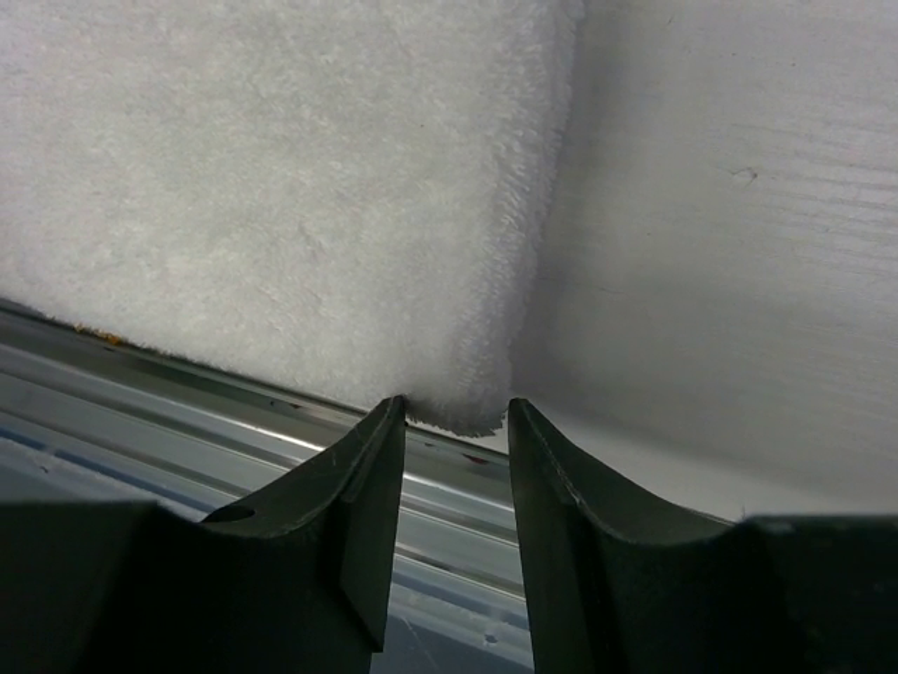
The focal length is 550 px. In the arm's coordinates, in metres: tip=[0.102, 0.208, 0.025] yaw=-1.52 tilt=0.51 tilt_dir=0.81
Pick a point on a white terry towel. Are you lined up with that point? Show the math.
White terry towel: pixel (288, 193)
Going straight down, the gripper lands at: (455, 412)
Offset right in the picture ≈ -0.036 m
Offset up in the picture ≈ 0.059 m
Picture right, in the arm's axes = (cos(yaw), sin(yaw)) = (cos(-1.52), sin(-1.52)) = (0.051, -0.999)
Picture up, in the arm's axes = (-sin(yaw), cos(yaw)) = (0.999, 0.051)
Move = offset right × picture right + offset up × picture up = -0.036 × (0.051, -0.999) + 0.059 × (0.999, 0.051) = (0.057, 0.039) m
Goal = tip + move = (0.102, 0.208) + (0.057, 0.039) = (0.159, 0.247) m
Length of the move = √(0.057² + 0.039²) = 0.069 m
Lined up (within 0.02 m)? 0.069 ≥ 0.02, so no
